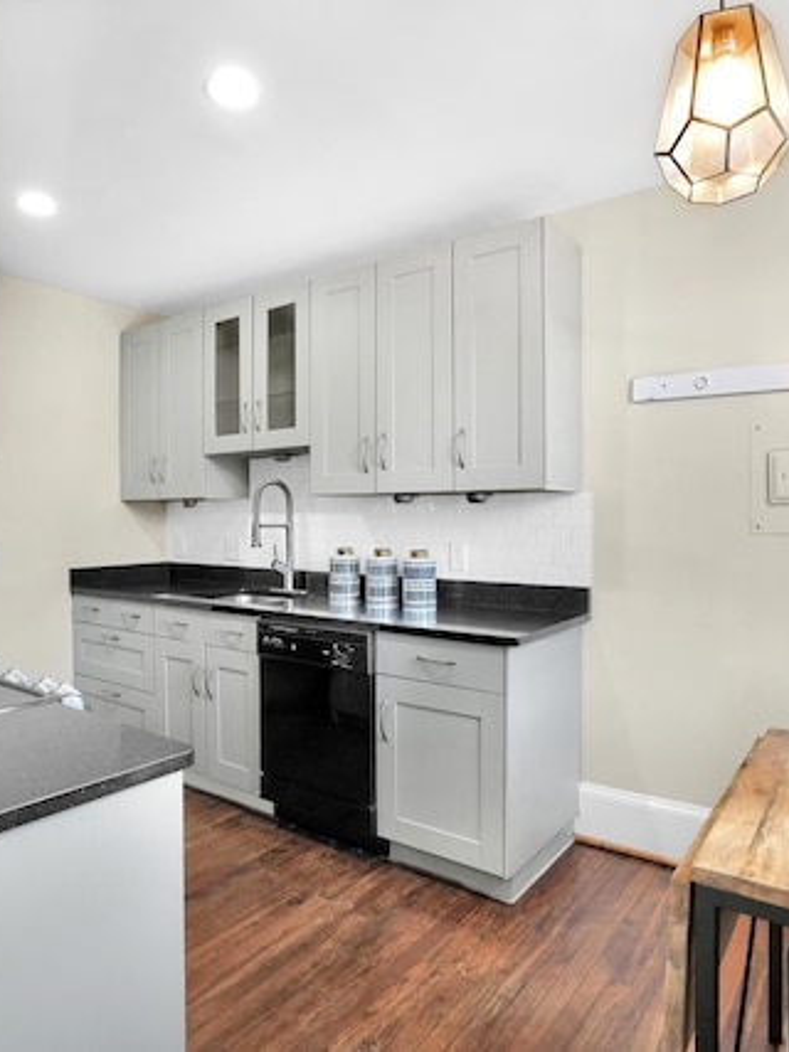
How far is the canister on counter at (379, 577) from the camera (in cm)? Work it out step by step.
Edge pixels: (382, 547), (382, 614)
Real span ≈ 30.1 cm
Span in pixels = 614 - 547 = 67 px
Focal length ≈ 700 px
Depth = focal length × real span / span in pixels = 700 × 30.1 / 67 = 314.5 cm
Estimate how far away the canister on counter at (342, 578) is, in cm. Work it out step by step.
Edge pixels: (344, 547), (344, 610)
Real span ≈ 28.5 cm
Span in pixels = 610 - 547 = 63 px
Depth = focal length × real span / span in pixels = 700 × 28.5 / 63 = 316.7 cm
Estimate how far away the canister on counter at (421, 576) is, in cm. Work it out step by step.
Edge pixels: (419, 548), (418, 612)
Real span ≈ 27.0 cm
Span in pixels = √((419 - 418)² + (612 - 548)²) = 64 px
Depth = focal length × real span / span in pixels = 700 × 27.0 / 64 = 295.3 cm
